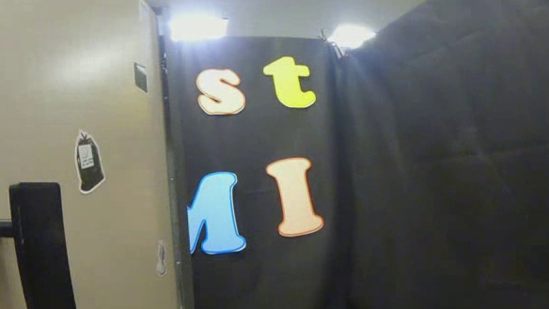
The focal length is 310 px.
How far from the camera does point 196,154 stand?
1.017 m

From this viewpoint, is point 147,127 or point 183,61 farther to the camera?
point 183,61

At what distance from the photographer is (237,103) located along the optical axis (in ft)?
3.813

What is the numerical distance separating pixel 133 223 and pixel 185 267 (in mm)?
164

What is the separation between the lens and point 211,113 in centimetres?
111.3

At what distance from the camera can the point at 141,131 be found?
12.66 inches

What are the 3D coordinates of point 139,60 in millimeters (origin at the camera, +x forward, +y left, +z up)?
(341, 160, 143)

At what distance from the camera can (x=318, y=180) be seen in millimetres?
1104

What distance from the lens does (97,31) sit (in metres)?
0.236

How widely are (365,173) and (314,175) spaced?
19.5cm

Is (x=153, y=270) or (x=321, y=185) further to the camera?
(x=321, y=185)

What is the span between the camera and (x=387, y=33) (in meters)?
1.069

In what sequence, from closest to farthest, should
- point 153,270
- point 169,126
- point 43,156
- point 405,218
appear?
1. point 43,156
2. point 153,270
3. point 169,126
4. point 405,218

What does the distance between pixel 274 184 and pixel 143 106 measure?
0.754 m

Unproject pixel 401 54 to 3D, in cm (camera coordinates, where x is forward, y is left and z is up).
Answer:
(100.1, -50.3, 42.2)

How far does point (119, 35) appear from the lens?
0.288 metres

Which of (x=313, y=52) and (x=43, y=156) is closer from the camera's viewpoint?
(x=43, y=156)

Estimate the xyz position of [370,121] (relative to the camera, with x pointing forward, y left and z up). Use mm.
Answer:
(1117, -376, 149)

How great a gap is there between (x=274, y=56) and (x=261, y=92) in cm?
24.9

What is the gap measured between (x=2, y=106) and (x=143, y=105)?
229 millimetres

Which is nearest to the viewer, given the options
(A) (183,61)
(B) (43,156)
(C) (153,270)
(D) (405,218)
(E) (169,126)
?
(B) (43,156)

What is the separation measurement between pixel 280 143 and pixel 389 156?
0.406m

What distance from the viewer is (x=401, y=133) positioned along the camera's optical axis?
983 millimetres
